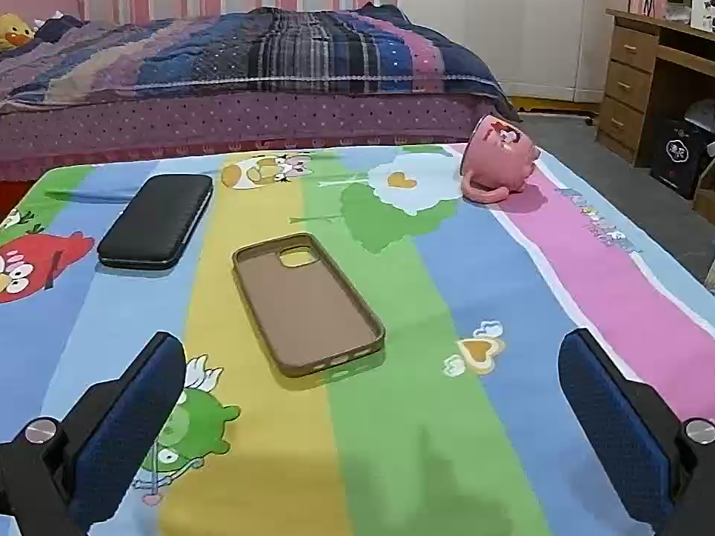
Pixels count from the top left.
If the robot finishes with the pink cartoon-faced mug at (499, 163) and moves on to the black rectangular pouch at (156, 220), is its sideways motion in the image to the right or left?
left
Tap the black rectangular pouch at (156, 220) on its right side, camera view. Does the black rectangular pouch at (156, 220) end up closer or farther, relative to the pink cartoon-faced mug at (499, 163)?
farther
